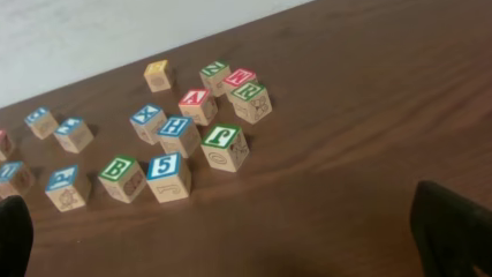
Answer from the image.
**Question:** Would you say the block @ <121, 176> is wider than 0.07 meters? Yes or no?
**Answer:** no

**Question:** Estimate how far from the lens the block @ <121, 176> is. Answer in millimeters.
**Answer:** approx. 344 millimeters

